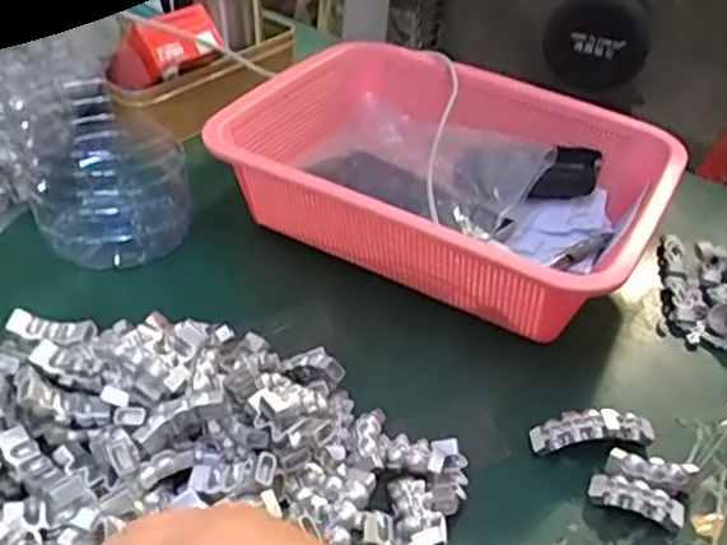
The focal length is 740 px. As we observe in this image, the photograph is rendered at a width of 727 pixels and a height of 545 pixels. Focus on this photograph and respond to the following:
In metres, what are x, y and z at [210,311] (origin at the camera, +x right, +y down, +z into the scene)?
(-0.100, 0.025, 0.488)

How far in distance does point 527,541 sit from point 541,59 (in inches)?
18.98

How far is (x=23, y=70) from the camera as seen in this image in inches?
21.95

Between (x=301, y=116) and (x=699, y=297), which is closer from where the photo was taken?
(x=699, y=297)

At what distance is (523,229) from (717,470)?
0.208 metres

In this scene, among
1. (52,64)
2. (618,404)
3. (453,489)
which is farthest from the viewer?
(52,64)

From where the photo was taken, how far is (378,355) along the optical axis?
461 millimetres

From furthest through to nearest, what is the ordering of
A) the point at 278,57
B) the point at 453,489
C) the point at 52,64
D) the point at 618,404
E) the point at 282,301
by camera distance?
1. the point at 278,57
2. the point at 52,64
3. the point at 282,301
4. the point at 618,404
5. the point at 453,489

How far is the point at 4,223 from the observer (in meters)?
0.543

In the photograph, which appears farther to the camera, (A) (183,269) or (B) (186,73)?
(B) (186,73)

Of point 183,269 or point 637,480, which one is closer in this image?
point 637,480

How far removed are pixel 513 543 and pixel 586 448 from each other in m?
0.071

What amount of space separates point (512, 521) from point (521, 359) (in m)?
0.121

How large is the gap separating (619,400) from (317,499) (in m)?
0.202

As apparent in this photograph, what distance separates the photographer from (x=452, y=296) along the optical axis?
484mm

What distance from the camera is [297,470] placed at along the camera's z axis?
0.378m

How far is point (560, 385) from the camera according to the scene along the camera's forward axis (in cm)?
45.6

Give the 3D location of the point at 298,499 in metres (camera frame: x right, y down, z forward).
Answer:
(-0.032, 0.113, 0.367)

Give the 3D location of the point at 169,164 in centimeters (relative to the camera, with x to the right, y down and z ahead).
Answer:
(-13.1, -7.3, 50.9)

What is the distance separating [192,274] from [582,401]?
0.277m

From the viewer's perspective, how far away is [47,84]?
0.559m

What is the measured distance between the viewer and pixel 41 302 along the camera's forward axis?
19.49 inches

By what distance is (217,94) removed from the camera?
647 mm
